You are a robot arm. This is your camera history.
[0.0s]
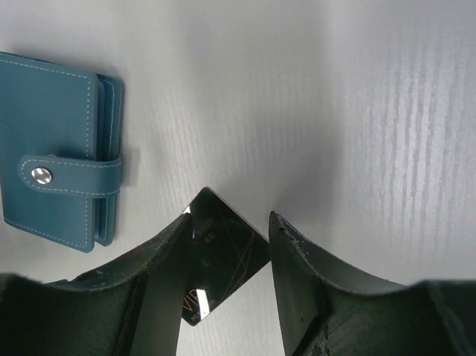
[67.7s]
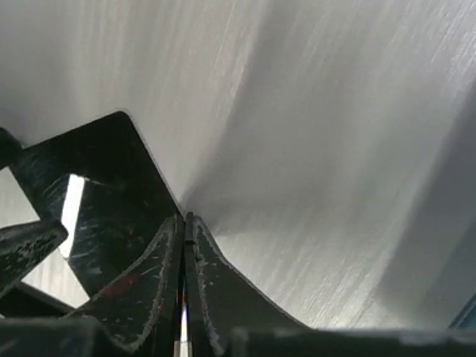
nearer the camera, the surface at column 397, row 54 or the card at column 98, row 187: The surface at column 397, row 54
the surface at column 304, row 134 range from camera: 127 millimetres
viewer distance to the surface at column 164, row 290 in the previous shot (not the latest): 87 millimetres
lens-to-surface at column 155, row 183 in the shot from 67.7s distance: 146 millimetres
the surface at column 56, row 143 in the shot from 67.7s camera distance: 150 millimetres
